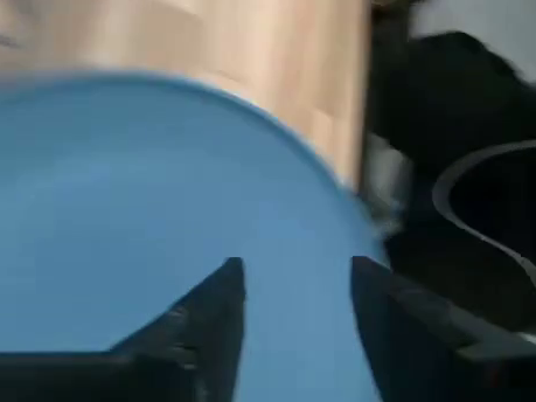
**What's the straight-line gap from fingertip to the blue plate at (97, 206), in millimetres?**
123 mm

